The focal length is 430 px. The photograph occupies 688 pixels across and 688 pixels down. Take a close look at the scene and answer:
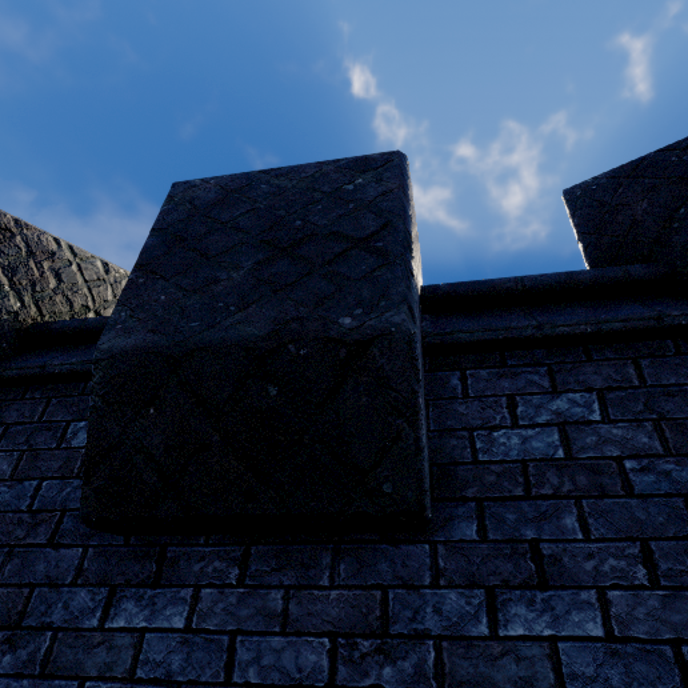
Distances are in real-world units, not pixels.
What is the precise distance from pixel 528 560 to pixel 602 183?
7.72 feet

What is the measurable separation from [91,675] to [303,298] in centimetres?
161

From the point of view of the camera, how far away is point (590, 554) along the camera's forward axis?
1464 millimetres

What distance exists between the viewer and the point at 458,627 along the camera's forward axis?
4.74 feet

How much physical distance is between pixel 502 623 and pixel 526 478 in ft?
1.70

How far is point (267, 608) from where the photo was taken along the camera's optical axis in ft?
5.32

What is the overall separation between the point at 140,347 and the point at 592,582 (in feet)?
6.33

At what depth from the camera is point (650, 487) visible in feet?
5.02

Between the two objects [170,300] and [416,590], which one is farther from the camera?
[170,300]

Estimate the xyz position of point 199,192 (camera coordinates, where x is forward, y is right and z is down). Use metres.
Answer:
(2.39, -0.78, -0.82)

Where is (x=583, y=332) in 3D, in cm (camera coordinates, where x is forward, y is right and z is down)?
(186, 109, -5)

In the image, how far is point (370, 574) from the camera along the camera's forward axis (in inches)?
63.1

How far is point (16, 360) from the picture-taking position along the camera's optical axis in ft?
8.63

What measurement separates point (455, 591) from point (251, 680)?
2.54ft

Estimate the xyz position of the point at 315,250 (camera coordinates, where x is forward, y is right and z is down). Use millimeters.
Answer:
(1927, -122, -422)

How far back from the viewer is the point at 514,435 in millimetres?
1759

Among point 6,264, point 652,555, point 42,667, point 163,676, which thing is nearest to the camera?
point 652,555

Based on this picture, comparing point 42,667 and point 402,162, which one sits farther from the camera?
point 402,162

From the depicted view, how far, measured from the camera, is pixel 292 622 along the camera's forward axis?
1.58 meters

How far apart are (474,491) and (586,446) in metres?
0.50

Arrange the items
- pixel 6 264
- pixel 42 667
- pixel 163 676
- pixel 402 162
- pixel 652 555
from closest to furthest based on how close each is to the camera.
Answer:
pixel 652 555 < pixel 163 676 < pixel 42 667 < pixel 402 162 < pixel 6 264

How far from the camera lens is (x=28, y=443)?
232 centimetres

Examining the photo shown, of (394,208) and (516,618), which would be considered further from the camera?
(394,208)
